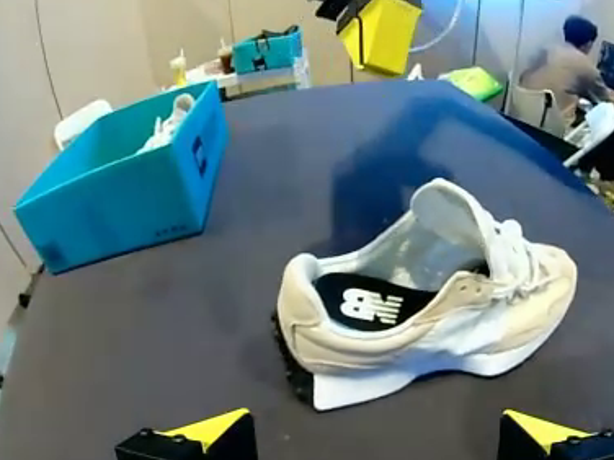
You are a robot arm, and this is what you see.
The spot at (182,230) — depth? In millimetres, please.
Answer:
463 mm.
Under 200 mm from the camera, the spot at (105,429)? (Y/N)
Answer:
N.
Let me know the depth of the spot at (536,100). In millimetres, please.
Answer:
1508 mm.
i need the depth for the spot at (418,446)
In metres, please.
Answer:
0.21 m.
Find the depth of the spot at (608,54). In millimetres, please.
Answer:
1515 mm.
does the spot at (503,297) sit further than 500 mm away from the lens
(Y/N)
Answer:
N.
